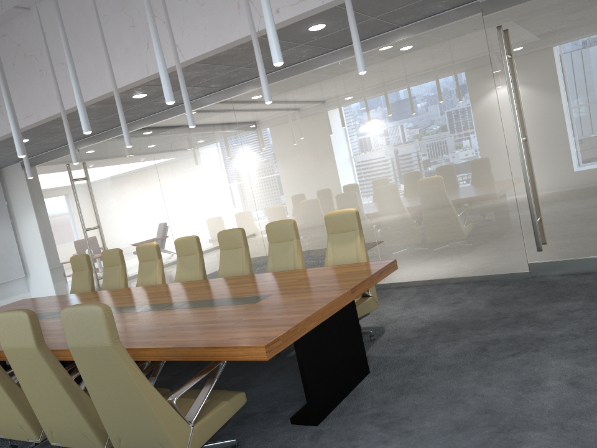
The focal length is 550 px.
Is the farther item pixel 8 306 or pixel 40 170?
pixel 40 170

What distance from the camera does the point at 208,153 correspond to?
30.7ft

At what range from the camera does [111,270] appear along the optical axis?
8.46 meters

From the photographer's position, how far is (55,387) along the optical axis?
3.83 m

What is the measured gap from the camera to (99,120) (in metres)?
9.22

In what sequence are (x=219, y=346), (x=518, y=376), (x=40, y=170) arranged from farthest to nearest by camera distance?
1. (x=40, y=170)
2. (x=518, y=376)
3. (x=219, y=346)

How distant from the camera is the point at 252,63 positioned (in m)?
7.43

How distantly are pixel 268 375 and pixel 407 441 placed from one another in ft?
6.89

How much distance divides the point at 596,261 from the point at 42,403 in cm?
609

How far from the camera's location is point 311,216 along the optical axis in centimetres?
854

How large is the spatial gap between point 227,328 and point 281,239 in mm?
2706

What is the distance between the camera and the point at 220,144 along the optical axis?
9180 millimetres

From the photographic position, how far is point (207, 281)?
657 centimetres

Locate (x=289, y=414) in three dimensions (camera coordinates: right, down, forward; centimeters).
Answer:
(-7, 157, 453)

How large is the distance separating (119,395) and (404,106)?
17.8 feet

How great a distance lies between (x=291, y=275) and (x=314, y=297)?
120 centimetres

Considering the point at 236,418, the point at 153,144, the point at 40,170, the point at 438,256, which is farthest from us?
the point at 40,170

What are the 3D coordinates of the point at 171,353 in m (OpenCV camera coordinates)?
(-0.91, 0.92, 3.94)

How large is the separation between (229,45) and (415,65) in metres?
2.55

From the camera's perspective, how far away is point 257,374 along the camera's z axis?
564cm

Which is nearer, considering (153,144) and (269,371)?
(269,371)

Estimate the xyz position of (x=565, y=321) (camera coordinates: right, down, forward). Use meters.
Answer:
(2.54, 0.93, 5.28)
